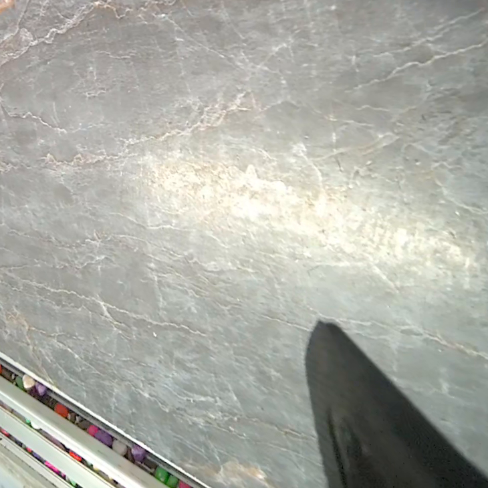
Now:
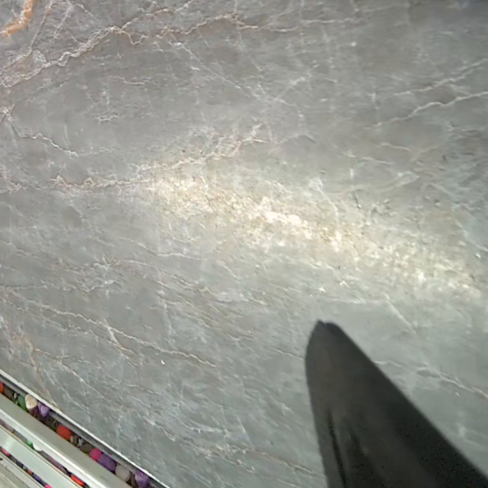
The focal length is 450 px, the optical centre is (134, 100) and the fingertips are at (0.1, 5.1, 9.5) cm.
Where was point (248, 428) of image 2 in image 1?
[238, 395]
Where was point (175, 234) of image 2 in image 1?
[164, 206]
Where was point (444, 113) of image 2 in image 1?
[423, 73]
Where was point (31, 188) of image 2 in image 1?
[22, 167]
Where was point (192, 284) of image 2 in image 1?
[182, 255]
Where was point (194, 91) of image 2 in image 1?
[179, 62]
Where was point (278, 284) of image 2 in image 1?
[264, 251]
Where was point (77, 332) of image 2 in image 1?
[71, 309]
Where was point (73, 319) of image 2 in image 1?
[67, 296]
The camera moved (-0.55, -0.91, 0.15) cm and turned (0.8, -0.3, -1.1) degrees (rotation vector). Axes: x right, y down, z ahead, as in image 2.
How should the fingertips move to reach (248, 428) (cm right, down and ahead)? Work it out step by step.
Same point in image 1: (238, 395)
Lens distortion: small, but non-square pixels can throw off triangulation
Estimated depth ≈ 23.3 cm
Right of the camera ≈ 5.9 cm
Down from the camera ≈ 15.8 cm
From the fingertips = (right, down, depth) − fingertips = (5.9, 15.8, 23.3) − (0.1, 5.1, 9.5) = (5.8, 10.7, 13.8) cm
Between the fingers? no
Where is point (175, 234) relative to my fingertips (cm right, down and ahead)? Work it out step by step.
Same point in image 1: (164, 206)
Lens distortion: small, but non-square pixels can throw off triangulation
Estimated depth ≈ 23.0 cm
Right of the camera ≈ 2.1 cm
Down from the camera ≈ 6.4 cm
From the fingertips = (right, down, depth) − fingertips = (2.1, 6.4, 23.0) − (0.1, 5.1, 9.5) = (2.0, 1.3, 13.5) cm
Between the fingers? no
